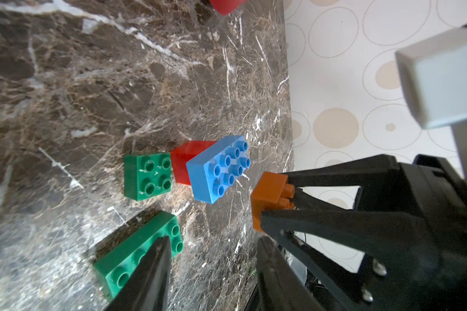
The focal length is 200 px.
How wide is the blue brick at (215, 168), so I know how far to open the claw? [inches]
approx. 1.4 in
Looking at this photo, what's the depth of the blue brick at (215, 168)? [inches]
approx. 6.0 in
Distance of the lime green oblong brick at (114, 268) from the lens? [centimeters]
approx. 13.1 cm
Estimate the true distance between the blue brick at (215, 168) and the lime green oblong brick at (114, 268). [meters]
approx. 0.093 m
